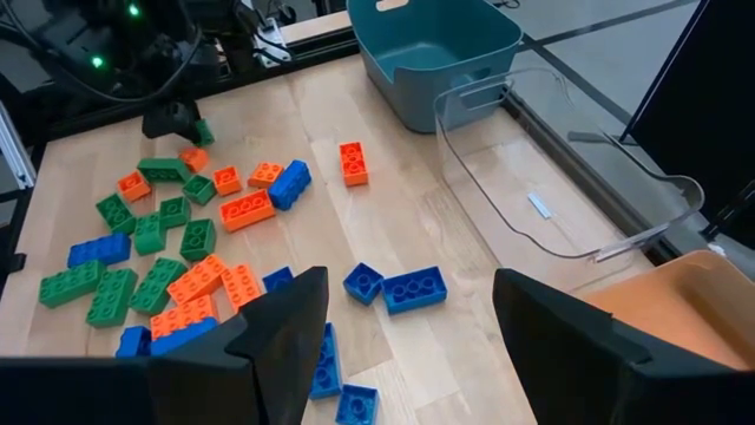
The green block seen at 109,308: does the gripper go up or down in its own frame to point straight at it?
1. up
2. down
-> 2. down
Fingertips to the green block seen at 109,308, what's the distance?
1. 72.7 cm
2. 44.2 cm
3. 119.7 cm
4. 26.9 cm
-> 2. 44.2 cm
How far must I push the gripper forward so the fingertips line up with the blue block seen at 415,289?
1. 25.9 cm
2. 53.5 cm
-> 1. 25.9 cm
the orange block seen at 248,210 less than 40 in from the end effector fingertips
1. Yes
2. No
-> 1. Yes
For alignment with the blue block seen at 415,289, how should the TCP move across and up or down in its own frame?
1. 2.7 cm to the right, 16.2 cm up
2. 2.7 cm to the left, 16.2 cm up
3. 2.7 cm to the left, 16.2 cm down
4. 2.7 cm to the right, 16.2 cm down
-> 4. 2.7 cm to the right, 16.2 cm down
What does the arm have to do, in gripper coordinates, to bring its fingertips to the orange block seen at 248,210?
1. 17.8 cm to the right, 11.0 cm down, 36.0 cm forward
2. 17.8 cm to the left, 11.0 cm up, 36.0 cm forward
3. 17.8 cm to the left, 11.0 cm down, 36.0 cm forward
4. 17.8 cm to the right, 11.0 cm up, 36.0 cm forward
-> 3. 17.8 cm to the left, 11.0 cm down, 36.0 cm forward
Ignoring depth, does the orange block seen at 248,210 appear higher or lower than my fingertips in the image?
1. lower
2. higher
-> 2. higher
